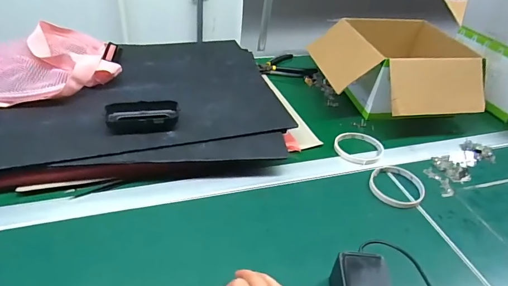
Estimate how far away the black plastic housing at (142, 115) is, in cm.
55.5
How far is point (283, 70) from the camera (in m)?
0.864
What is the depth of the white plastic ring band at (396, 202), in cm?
55.9
